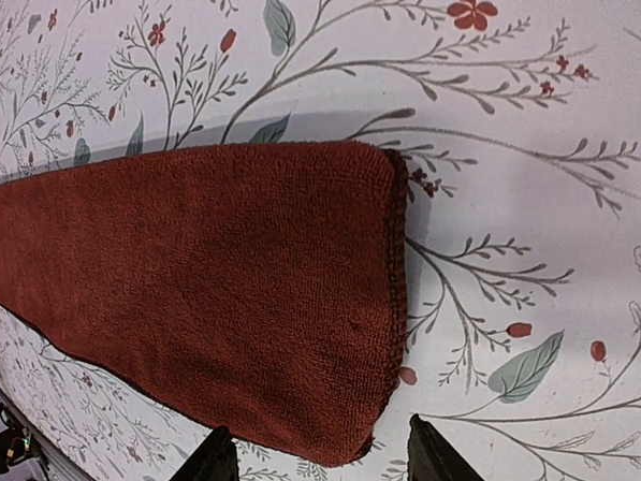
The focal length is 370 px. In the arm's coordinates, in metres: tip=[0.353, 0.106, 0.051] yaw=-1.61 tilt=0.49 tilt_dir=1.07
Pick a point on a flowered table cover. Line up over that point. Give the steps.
Flowered table cover: at (516, 106)
Going straight down, the gripper lands at: (366, 378)
Offset right in the image ≈ 0.045 m
Offset up in the image ≈ 0.093 m
Image right, in the arm's axes = (cos(yaw), sin(yaw)) = (cos(-1.61), sin(-1.61)) = (-0.039, -0.999)
Image up, in the arm's axes = (-sin(yaw), cos(yaw)) = (0.999, -0.039)
Move = offset right · image right + offset up · image up = 0.045 · (-0.039, -0.999) + 0.093 · (0.999, -0.039) = (0.091, -0.049) m
Goal = tip + move = (0.353, 0.106) + (0.091, -0.049) = (0.444, 0.057) m
Length of the move = √(0.091² + (-0.049)²) = 0.103 m
Lined up to begin with (within 0.02 m)? 0.103 ≥ 0.02, so no
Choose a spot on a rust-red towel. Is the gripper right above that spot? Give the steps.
Rust-red towel: at (228, 276)
Going straight down, the gripper lands at: (366, 378)
Offset right in the image ≈ -0.057 m
Offset up in the image ≈ 0.033 m
Image right, in the arm's axes = (cos(yaw), sin(yaw)) = (cos(-1.61), sin(-1.61)) = (-0.039, -0.999)
Image up, in the arm's axes = (-sin(yaw), cos(yaw)) = (0.999, -0.039)
Move = offset right · image right + offset up · image up = -0.057 · (-0.039, -0.999) + 0.033 · (0.999, -0.039) = (0.035, 0.056) m
Goal = tip + move = (0.353, 0.106) + (0.035, 0.056) = (0.388, 0.162) m
Length of the move = √(0.035² + 0.056²) = 0.066 m
Lined up (within 0.02 m)? 0.066 ≥ 0.02, so no
